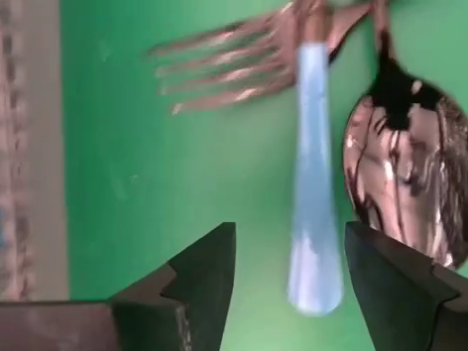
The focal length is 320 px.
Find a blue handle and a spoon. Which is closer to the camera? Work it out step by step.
Blue handle: pixel (316, 289), depth ≈ 12.3 cm
Spoon: pixel (413, 163), depth ≈ 10.1 cm
Comparison: 10.1 < 12.3
Closer to the camera: spoon
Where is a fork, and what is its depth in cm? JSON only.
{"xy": [257, 62], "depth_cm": 11.4}
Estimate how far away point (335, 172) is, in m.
0.116
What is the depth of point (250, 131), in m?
0.120
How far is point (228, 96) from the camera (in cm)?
11.9
